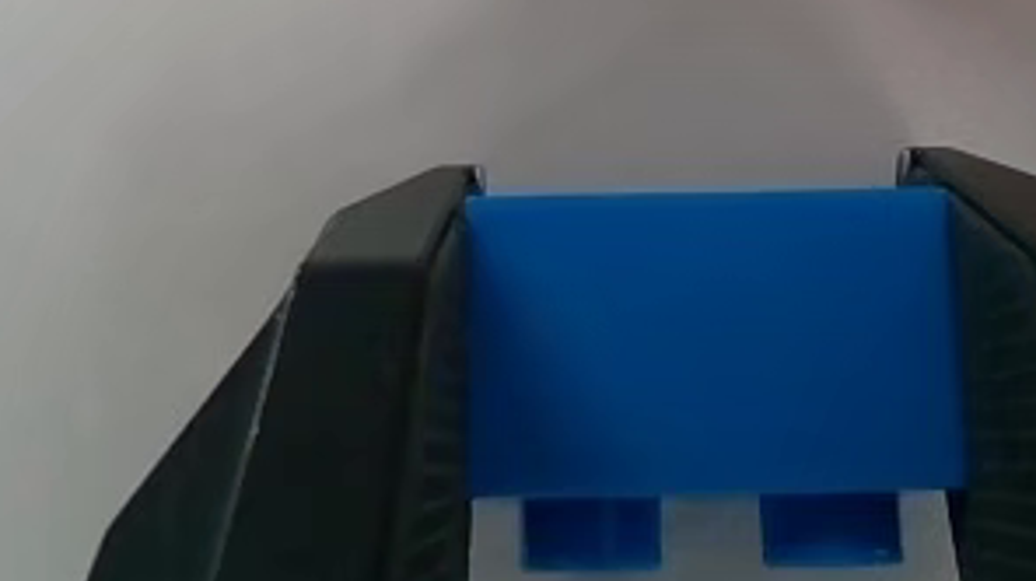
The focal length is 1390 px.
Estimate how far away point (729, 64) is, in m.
0.113
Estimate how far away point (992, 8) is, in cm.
11.4
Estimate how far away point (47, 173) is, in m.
0.111
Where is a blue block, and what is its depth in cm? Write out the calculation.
Position in the image: (715, 351)
Endpoints: (710, 194), (716, 495)
Span in the image = √((716 - 710)² + (495 - 194)²) = 301 px
Real span ≈ 1.9 cm
Depth = focal length · real span / span in the image = 1390 · 1.9 / 301 = 8.8 cm
